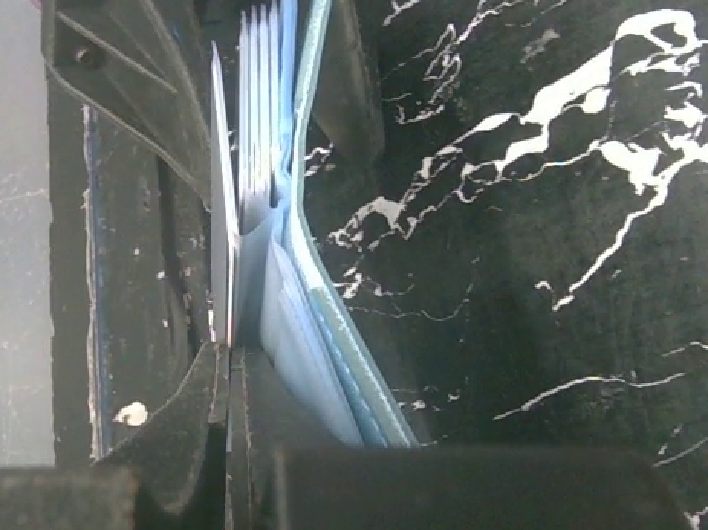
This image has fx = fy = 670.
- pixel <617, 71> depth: 21.3 cm
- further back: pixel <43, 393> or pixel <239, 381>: Pixel <43, 393>
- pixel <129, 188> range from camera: 38.0 cm
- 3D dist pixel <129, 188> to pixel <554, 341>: 26.5 cm
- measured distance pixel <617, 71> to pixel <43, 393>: 36.3 cm
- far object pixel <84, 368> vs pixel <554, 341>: Pixel <84, 368>
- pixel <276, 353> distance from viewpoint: 13.0 cm
